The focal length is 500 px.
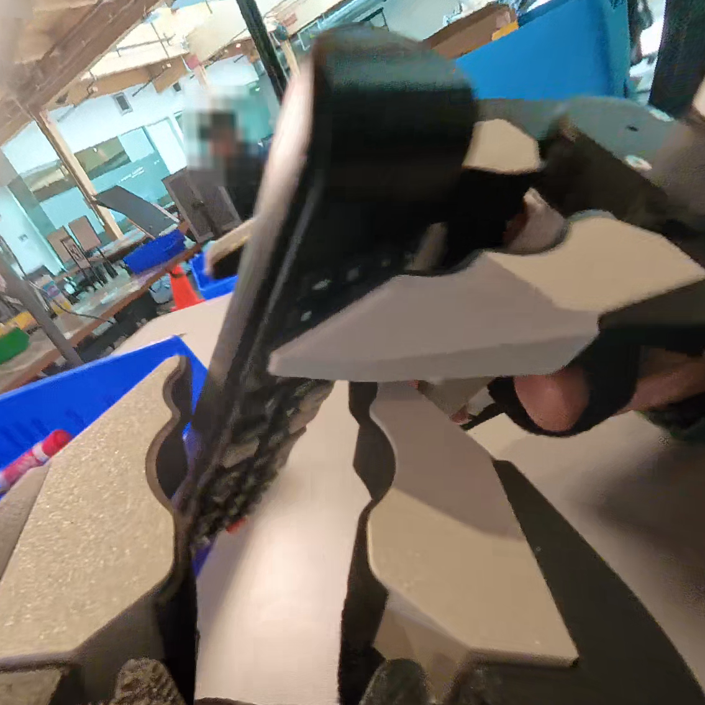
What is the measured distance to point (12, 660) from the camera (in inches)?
2.04

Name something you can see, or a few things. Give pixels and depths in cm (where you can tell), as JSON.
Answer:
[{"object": "white table", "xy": [644, 523], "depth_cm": 21.0}, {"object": "black TV remote", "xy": [360, 148], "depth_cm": 7.8}, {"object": "red marker", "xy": [38, 452]}]

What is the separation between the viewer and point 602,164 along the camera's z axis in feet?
0.508

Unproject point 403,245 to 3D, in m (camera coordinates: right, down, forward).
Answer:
(0.008, -0.019, 0.099)

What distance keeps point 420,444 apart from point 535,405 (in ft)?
0.168

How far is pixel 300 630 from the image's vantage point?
0.213 m

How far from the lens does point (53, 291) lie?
245.8cm

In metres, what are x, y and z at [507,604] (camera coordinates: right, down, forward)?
(0.020, 0.035, 0.069)

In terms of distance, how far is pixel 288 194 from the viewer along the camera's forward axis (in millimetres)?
79

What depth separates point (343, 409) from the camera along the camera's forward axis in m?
0.365

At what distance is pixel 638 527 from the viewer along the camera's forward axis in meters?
0.209

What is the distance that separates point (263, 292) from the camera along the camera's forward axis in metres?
0.088

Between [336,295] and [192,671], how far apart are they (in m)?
0.204
